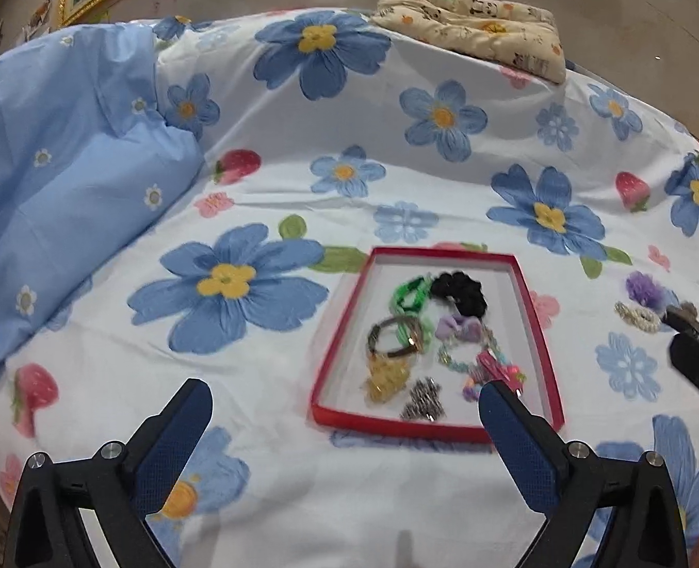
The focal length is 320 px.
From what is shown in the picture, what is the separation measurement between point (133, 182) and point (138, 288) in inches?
9.23

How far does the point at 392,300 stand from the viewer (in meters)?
0.386

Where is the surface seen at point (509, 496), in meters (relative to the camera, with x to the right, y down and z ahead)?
(0.109, 0.142, 0.159)

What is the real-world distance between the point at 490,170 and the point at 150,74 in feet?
2.747

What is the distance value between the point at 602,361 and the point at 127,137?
0.930 metres

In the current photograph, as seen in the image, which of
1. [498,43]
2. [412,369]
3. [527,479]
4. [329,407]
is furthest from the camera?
[498,43]

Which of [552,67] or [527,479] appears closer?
[527,479]

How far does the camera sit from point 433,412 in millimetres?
252

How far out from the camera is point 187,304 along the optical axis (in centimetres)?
37.5

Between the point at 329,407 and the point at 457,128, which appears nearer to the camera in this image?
the point at 329,407

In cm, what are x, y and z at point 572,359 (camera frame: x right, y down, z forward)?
(25.1, 8.3, 28.6)

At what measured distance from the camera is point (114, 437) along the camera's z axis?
20.3 cm

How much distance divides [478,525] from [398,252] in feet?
1.232

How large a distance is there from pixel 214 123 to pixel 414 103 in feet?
1.433

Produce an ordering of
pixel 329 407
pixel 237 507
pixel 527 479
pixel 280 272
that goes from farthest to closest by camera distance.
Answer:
pixel 280 272, pixel 329 407, pixel 237 507, pixel 527 479

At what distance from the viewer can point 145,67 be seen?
532 millimetres

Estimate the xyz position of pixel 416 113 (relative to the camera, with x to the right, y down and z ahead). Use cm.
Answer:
(12.9, -33.2, 54.5)

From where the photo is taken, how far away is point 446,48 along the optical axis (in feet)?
1.667

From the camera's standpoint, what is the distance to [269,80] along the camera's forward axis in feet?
1.783

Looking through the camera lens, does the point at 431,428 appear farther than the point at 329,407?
No

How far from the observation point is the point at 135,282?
0.402 metres

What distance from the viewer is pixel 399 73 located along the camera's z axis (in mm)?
513

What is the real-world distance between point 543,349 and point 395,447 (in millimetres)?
173
